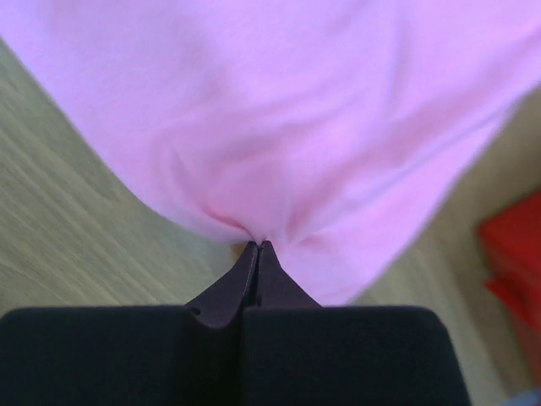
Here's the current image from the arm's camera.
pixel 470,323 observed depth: 25 centimeters.
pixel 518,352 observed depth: 28 centimeters.
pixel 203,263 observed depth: 20 centimeters.
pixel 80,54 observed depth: 14 centimeters.
